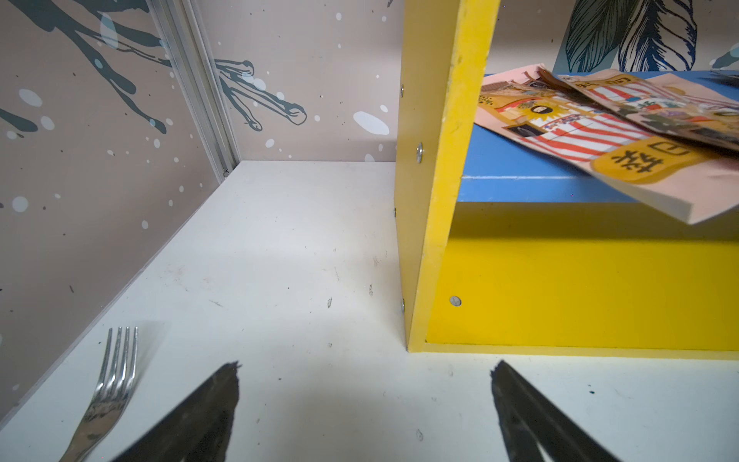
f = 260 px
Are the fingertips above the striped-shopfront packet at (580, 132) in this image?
No.
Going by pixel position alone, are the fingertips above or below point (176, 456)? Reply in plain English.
The fingertips appear above point (176, 456) in the shot.
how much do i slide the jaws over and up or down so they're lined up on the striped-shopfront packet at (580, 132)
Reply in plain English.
In its own frame, the gripper should go toward the striped-shopfront packet at (580, 132) by 11.0 centimetres to the right and 6.8 centimetres up.
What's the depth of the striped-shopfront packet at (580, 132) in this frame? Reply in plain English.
The striped-shopfront packet at (580, 132) sits 13.2 centimetres from the camera.
